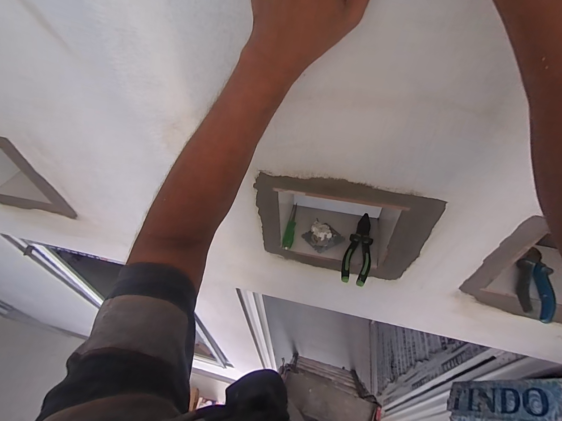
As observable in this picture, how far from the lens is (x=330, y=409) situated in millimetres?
788

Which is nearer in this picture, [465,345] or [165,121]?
[165,121]

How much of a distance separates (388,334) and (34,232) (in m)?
2.226

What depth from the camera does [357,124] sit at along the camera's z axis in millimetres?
343

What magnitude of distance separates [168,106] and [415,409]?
1.976 m

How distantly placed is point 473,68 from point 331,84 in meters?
0.138

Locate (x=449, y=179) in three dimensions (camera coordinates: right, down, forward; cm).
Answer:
(22.6, -4.1, 36.5)

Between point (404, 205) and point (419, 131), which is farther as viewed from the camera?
point (404, 205)

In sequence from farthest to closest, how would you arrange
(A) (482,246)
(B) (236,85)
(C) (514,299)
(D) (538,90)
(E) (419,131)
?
(C) (514,299) > (A) (482,246) > (E) (419,131) > (B) (236,85) > (D) (538,90)

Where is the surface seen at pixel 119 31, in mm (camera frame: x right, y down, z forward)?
(-199, -220, 336)

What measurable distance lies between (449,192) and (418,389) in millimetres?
1585

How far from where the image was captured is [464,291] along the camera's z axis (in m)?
0.536

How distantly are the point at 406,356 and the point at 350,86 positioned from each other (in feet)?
6.104

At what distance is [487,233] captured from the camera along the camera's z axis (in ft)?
1.367

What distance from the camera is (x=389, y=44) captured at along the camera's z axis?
0.276m

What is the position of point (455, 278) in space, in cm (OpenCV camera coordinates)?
(33.2, 12.9, 52.0)

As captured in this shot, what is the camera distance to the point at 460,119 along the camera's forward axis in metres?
0.306

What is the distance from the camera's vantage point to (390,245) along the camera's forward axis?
1.616 feet

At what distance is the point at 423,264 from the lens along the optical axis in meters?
0.513

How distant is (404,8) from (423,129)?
5.14 inches

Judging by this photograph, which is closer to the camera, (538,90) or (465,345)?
(538,90)

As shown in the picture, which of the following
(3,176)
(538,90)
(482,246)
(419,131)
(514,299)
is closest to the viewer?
(538,90)

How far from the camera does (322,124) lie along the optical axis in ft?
1.167
